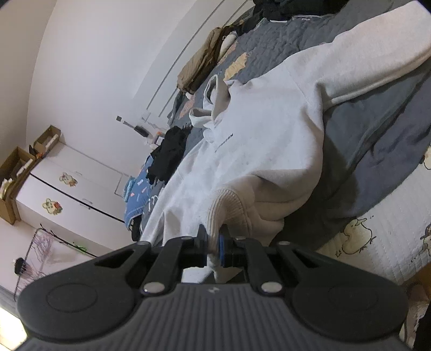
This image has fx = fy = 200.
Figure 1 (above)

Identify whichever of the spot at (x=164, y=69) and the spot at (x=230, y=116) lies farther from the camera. the spot at (x=164, y=69)
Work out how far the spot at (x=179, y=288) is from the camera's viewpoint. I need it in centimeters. 6 cm
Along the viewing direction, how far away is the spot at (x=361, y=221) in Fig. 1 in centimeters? 20 cm
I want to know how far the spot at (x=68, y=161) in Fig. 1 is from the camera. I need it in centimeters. 220 cm
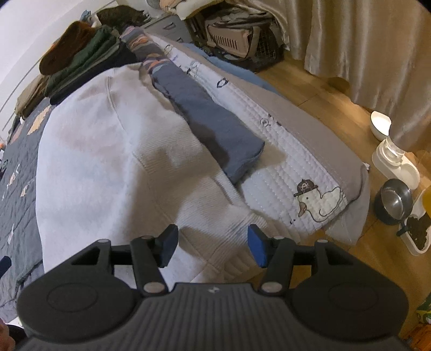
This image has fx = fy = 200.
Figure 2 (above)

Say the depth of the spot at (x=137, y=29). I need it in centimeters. 86 cm
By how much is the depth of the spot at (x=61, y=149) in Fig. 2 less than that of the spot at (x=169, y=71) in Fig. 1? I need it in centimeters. 152 cm
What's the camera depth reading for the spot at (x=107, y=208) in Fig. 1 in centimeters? 222 cm
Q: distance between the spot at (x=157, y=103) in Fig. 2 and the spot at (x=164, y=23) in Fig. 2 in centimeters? 150 cm
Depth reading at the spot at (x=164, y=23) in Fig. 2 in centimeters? 117 cm
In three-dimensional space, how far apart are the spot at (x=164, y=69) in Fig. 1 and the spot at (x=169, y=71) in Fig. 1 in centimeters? 5 cm
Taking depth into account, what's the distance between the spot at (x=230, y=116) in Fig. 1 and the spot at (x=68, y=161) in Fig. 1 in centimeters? 260 cm
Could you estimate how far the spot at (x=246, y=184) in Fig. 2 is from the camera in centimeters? 20 cm
